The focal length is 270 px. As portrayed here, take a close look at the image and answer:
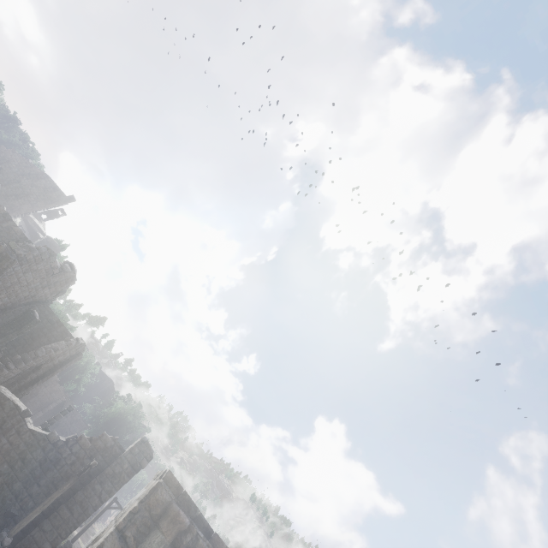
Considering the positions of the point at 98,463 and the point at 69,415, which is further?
the point at 69,415

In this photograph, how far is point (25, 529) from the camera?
41.9ft

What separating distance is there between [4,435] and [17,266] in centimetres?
919

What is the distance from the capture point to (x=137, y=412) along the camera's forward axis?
139ft

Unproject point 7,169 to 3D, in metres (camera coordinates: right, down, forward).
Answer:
(-45.45, -17.87, 46.69)

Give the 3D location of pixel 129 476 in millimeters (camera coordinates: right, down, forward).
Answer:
(-7948, 11155, 15094)

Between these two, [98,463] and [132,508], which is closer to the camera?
[132,508]

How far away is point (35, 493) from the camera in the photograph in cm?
1341

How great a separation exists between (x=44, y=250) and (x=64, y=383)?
40979 millimetres

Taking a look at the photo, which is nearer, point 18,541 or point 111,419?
point 18,541

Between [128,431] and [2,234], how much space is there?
34435 mm

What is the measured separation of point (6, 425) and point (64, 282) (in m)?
7.76

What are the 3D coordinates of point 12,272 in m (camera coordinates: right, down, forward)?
(-11.02, -0.05, 11.55)

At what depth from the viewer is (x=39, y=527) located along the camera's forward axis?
1284cm

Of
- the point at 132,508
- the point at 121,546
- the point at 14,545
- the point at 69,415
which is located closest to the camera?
the point at 121,546

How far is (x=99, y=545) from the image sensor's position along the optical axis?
21.0 feet

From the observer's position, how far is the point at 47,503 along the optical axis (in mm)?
12242

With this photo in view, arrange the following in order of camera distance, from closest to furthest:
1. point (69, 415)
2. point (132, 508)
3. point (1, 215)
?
point (132, 508) < point (1, 215) < point (69, 415)

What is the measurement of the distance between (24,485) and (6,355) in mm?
13832

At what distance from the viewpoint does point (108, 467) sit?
587 inches

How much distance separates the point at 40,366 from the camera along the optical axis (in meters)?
21.4

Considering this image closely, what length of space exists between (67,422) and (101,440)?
29.8 metres

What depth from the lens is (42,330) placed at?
2438cm
